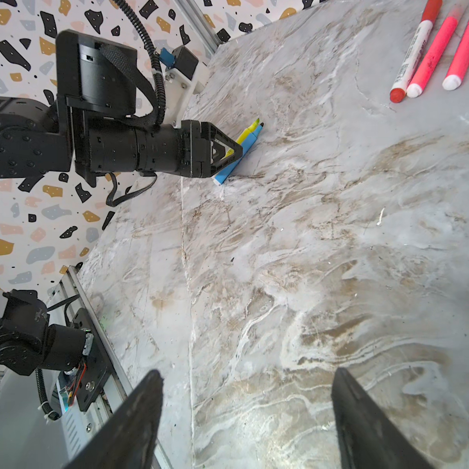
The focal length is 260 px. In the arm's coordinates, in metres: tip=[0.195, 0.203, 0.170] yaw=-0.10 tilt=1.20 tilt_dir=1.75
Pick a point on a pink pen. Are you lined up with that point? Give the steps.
Pink pen: pixel (457, 70)
Going straight down, the gripper lands at: (365, 412)
Offset right in the picture ~ 0.167 m
Offset up in the picture ~ 0.259 m
Picture right, in the arm's axes = (cos(yaw), sin(yaw)) = (cos(-0.10), sin(-0.10)) = (0.995, -0.100)
Picture up, in the arm's axes = (-sin(yaw), cos(yaw)) = (0.100, 0.995)
Move = offset right * picture right + offset up * picture up = 0.167 * (0.995, -0.100) + 0.259 * (0.100, 0.995) = (0.192, 0.241) m
Goal = tip + move = (0.195, 0.203) + (0.192, 0.241) = (0.387, 0.444) m
Length of the move = sqrt(0.192**2 + 0.241**2) = 0.308 m
Lined up (within 0.02 m)? 0.308 >= 0.02, so no
